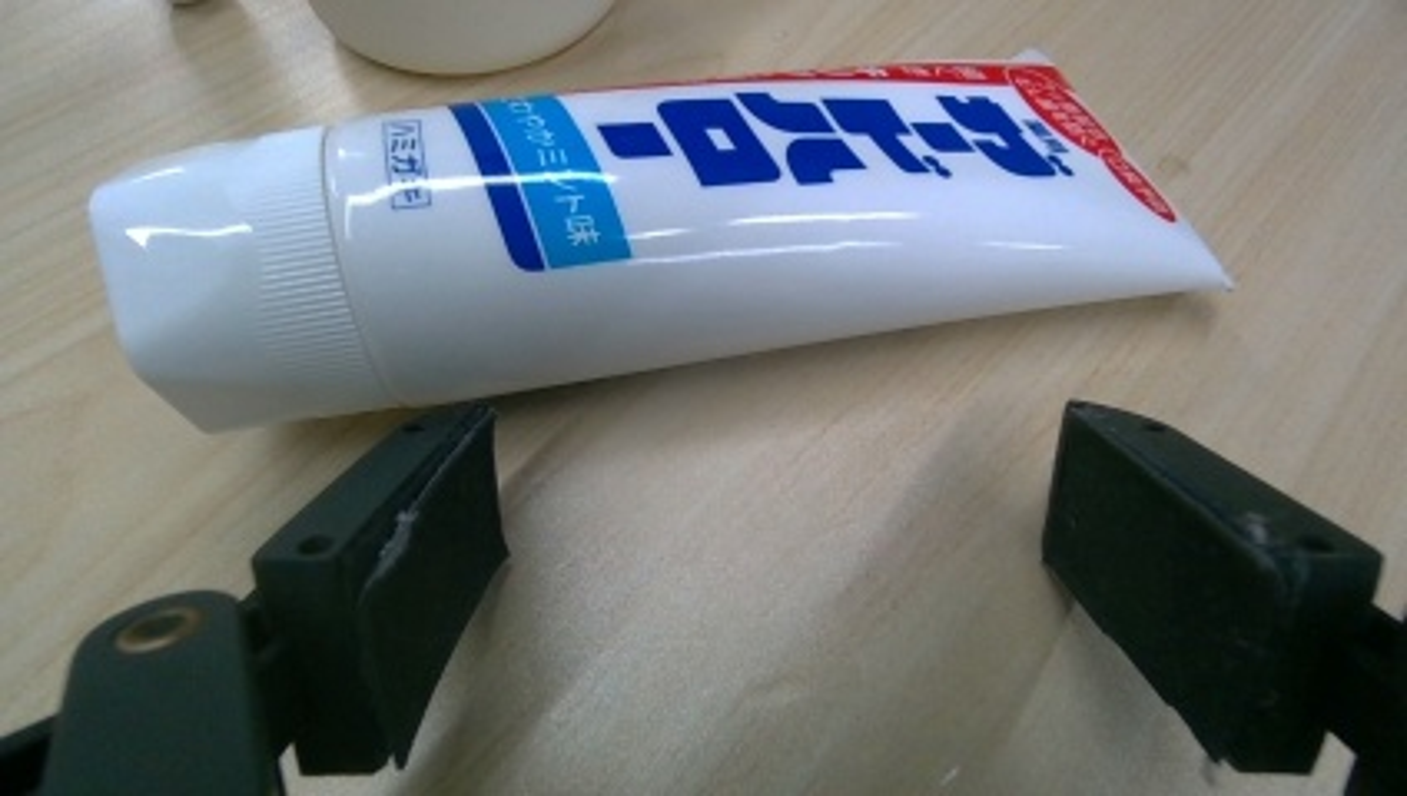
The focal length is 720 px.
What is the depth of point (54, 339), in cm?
12.0
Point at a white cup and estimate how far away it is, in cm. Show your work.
Location: (443, 38)
Edges: (336, 36), (582, 36)
Apparent size = 582 - 336 = 246 px
True size ~ 5.0 cm
Distance = focal length * true size / apparent size = 720 * 5.0 / 246 = 14.6 cm
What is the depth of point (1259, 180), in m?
0.142
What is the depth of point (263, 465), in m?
0.109
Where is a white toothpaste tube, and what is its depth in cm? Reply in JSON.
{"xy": [472, 250], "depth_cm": 8.5}
